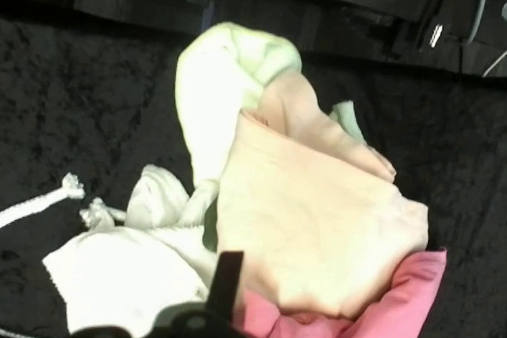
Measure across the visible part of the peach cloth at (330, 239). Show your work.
True span: about 18.9 cm
Edge pixels: (233, 141), (383, 293)
Apparent span = sqrt((383 - 233)^2 + (293 - 141)^2) = 214 px
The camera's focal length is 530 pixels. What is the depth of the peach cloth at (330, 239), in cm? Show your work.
Distance = focal length * true span / apparent span = 530 * 18.9 / 214 = 46.8 cm
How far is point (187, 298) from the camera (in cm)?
50.2
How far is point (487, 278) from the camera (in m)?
0.603
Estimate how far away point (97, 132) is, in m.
0.521
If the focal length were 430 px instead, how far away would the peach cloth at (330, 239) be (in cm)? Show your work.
Distance = focal length * true span / apparent span = 430 * 18.9 / 214 = 38.0 cm
